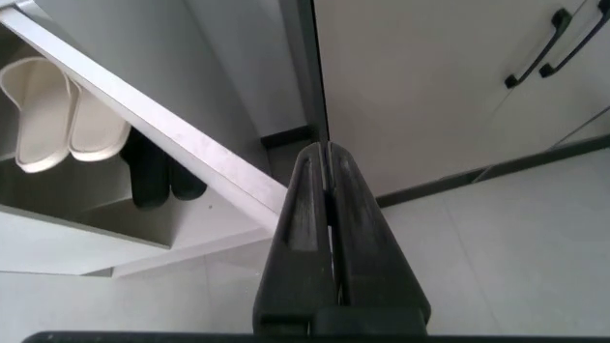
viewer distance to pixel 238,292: 984 mm
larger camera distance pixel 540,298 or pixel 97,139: pixel 540,298
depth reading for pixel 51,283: 1007 mm
